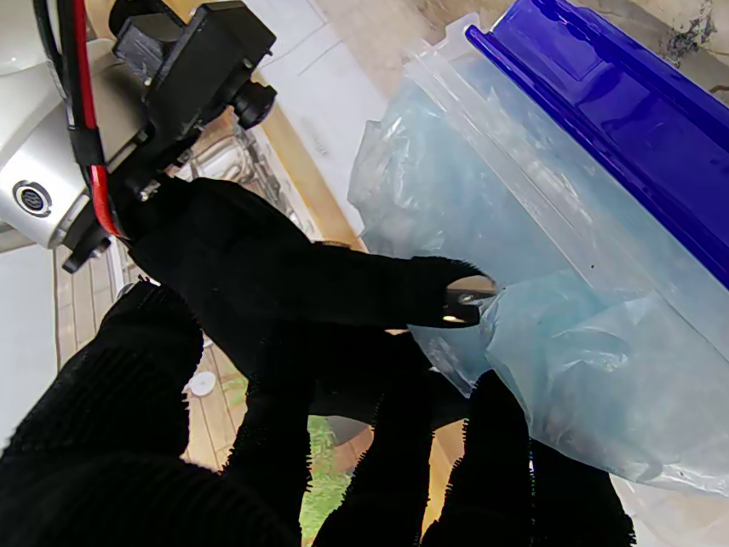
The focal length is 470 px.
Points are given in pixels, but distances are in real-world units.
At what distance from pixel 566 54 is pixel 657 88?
0.099ft

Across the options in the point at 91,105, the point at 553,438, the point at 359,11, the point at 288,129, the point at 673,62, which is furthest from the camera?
the point at 288,129

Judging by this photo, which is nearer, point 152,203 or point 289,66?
point 152,203

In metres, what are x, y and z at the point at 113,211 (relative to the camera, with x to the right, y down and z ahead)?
(-0.085, -0.021, 0.157)

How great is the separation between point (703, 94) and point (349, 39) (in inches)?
24.05

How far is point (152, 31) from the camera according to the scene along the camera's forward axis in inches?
6.07

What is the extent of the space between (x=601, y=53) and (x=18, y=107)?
0.177 meters

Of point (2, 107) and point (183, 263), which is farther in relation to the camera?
point (183, 263)

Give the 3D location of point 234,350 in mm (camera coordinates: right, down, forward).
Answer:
(-52, 31, 182)

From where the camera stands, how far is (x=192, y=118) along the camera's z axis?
0.158m

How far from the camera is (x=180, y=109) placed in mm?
156

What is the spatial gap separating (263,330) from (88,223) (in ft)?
0.236

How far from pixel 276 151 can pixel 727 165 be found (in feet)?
2.039

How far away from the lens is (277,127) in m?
0.697

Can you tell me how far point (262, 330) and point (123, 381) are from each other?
0.328 feet

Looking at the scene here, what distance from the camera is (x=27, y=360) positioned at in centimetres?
59.3

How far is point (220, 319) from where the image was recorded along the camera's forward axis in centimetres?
17.7

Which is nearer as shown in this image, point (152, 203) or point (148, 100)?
point (148, 100)

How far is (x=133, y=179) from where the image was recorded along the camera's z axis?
0.162 metres

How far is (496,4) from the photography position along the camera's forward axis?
9.78 inches

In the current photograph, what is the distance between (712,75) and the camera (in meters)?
0.145

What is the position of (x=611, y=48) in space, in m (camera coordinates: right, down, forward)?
(0.072, -0.066, 0.140)

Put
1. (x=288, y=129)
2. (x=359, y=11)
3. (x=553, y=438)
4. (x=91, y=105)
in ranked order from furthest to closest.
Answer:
1. (x=288, y=129)
2. (x=359, y=11)
3. (x=91, y=105)
4. (x=553, y=438)
